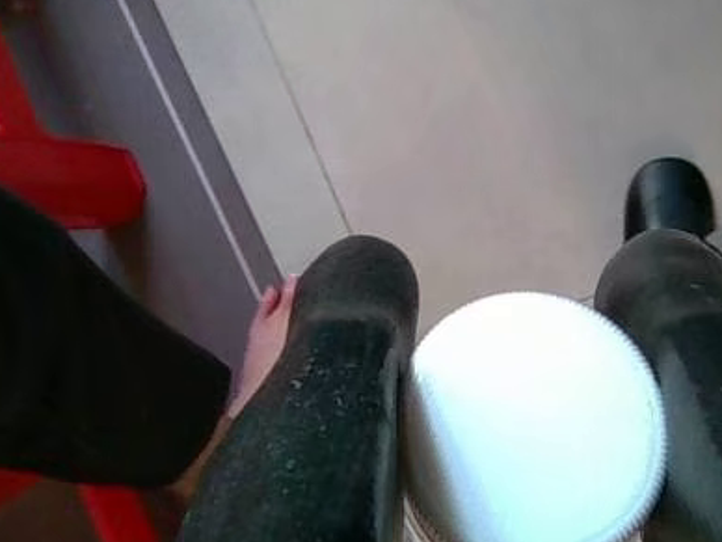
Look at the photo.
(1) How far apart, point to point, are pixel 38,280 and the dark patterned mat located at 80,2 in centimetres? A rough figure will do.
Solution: 45
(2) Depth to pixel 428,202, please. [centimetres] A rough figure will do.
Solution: 65
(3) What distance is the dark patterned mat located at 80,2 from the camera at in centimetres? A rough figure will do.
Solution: 74
